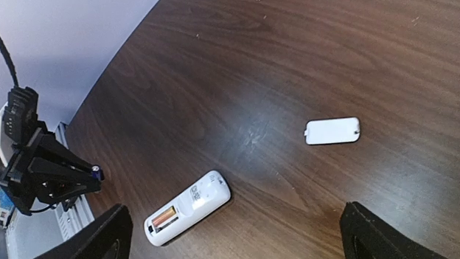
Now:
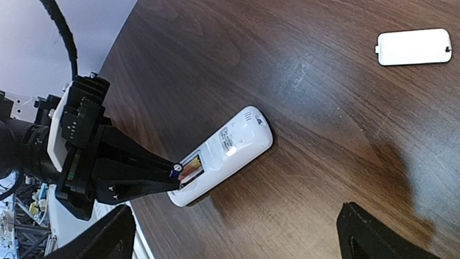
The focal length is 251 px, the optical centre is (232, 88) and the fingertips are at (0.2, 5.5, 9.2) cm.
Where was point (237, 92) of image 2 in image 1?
[203, 159]
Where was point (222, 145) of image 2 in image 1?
[193, 199]
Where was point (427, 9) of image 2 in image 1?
[345, 103]
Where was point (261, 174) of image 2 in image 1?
[222, 219]
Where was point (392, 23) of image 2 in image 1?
[318, 113]
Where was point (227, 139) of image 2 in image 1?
[197, 194]
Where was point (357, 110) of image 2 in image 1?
[290, 174]
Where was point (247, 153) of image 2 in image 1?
[211, 204]
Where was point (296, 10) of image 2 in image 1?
[250, 99]
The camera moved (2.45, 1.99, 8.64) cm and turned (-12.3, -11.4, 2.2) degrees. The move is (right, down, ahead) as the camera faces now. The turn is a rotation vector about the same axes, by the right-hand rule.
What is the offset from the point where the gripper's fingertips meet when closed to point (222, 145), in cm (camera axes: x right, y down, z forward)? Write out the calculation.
Same point in image 1: (193, 199)
Lens distortion: too large to triangulate
Estimated depth ≈ 22.6 cm
Right of the camera = (x - centre x) · depth / focal length = (222 - 232) · 22.6 / 251 = -0.9 cm
Down from the camera = (y - centre y) · depth / focal length = (145 - 88) · 22.6 / 251 = 5.1 cm
Offset = (right, down, depth) - fingertips = (-0.9, 5.1, 22.6) - (0.2, 5.5, 9.2) = (-1.1, -0.4, 13.4) cm
If I closed now, would that point be between the fingertips? no
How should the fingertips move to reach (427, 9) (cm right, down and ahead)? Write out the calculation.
Same point in image 1: (345, 103)
Lens distortion: too large to triangulate
Estimated depth ≈ 15.6 cm
Right of the camera ≈ 16.0 cm
Down from the camera ≈ -6.5 cm
Offset = (right, down, depth) - fingertips = (16.0, -6.5, 15.6) - (0.2, 5.5, 9.2) = (15.8, -12.0, 6.4) cm
If I closed now, would that point be between the fingertips? no
